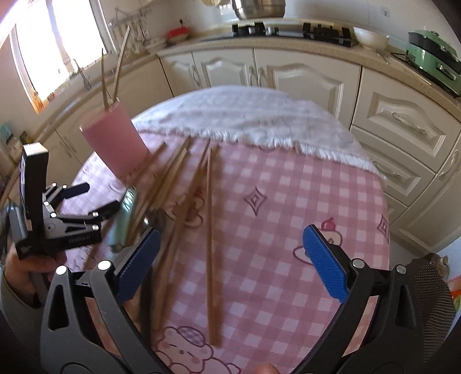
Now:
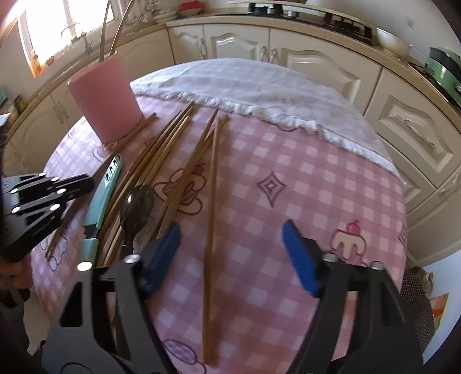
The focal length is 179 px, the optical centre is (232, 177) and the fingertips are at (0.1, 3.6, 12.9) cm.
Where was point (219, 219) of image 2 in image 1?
[216, 229]
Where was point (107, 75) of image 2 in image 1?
[115, 121]
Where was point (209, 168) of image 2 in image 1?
[206, 190]
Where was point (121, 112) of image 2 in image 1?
[129, 149]
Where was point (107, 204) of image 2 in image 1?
[128, 226]
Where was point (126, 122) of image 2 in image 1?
[135, 158]
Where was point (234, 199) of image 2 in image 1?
[226, 212]
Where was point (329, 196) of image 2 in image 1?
[305, 201]
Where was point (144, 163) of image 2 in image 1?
[155, 192]
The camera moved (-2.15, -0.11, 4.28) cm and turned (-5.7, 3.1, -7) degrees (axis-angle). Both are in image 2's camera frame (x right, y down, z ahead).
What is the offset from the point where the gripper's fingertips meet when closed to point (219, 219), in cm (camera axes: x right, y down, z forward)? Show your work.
Match in image 1: (216, 229)
Lens distortion: too large to triangulate
Estimated depth ~ 13.8 cm
Right of the camera = (x - centre x) * depth / focal length = (219 - 232) * 13.8 / 179 = -1.0 cm
Down from the camera = (y - centre y) * depth / focal length = (219 - 177) * 13.8 / 179 = 3.2 cm
From the fingertips = (right, down, depth) - fingertips = (-1.0, 3.2, 13.8) - (0.1, 3.6, 12.9) = (-1.1, -0.4, 0.9) cm
Between the fingers? maybe
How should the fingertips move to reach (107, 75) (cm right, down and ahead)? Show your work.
Match in image 1: (115, 121)
Lens distortion: too large to triangulate
Estimated depth ~ 14.4 cm
Right of the camera ~ -14.6 cm
Down from the camera ~ -11.9 cm
From the fingertips = (right, down, depth) - fingertips = (-14.6, -11.9, 14.4) - (0.1, 3.6, 12.9) = (-14.7, -15.5, 1.5) cm
Between the fingers? no
